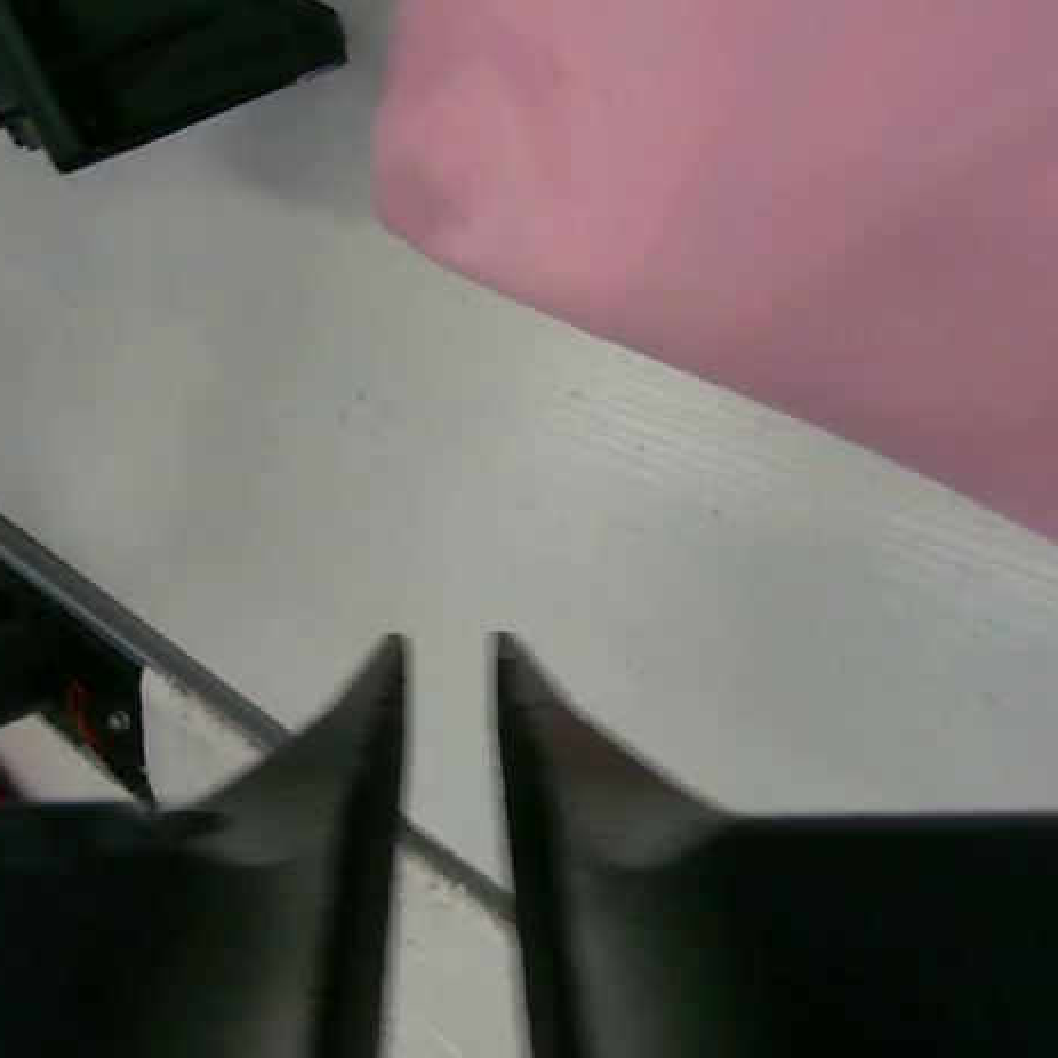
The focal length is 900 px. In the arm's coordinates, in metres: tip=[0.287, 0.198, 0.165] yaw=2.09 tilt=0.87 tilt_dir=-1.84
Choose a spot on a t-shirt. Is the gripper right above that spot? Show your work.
T-shirt: pixel (810, 213)
Going straight down, the gripper lands at: (790, 464)
Gap right in the picture ≈ 0.008 m
Gap up in the picture ≈ 0.069 m
Picture right, in the arm's axes = (cos(yaw), sin(yaw)) = (cos(2.09), sin(2.09)) = (-0.496, 0.868)
Picture up, in the arm's axes = (-sin(yaw), cos(yaw)) = (-0.868, -0.496)
Move = gap right × picture right + gap up × picture up = 0.008 × (-0.496, 0.868) + 0.069 × (-0.868, -0.496) = (-0.064, -0.027) m
Target = tip + move = (0.287, 0.198) + (-0.064, -0.027) = (0.223, 0.171) m
Length of the move = √((-0.064)² + (-0.027)²) = 0.069 m
Lined up (within 0.02 m)? 0.069 ≥ 0.02, so no
